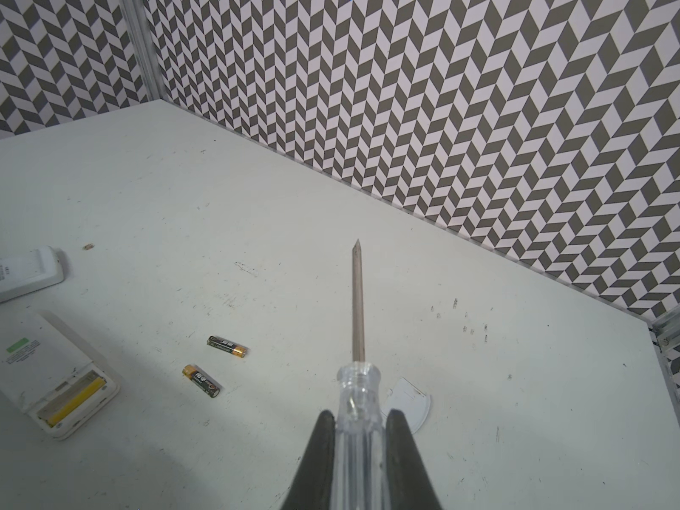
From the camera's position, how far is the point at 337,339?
1.149ft

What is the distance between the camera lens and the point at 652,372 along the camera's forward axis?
1.182ft

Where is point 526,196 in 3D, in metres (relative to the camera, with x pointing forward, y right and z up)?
(0.472, 0.316, 0.093)

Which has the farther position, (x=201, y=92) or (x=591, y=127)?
(x=201, y=92)

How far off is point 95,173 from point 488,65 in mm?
673

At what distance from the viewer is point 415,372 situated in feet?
1.08

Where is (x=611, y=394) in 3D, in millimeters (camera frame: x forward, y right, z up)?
(332, 339, -163)

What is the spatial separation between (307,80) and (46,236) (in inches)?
18.44

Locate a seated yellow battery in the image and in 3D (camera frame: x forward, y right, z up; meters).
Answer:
(72, 395), at (0.268, -0.246, -0.122)

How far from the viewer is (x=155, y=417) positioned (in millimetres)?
274

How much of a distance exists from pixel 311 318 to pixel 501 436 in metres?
0.24

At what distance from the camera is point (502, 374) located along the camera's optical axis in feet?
1.10

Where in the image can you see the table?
[314, 199]

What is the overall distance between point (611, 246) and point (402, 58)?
441 millimetres

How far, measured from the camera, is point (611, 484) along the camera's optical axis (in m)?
0.26

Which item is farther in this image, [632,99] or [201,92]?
[201,92]

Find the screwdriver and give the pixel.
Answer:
(359, 397)

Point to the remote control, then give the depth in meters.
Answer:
(37, 357), 0.291 meters

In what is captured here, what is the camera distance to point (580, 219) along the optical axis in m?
0.45

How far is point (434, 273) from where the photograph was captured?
17.72 inches

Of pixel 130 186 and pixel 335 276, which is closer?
pixel 335 276
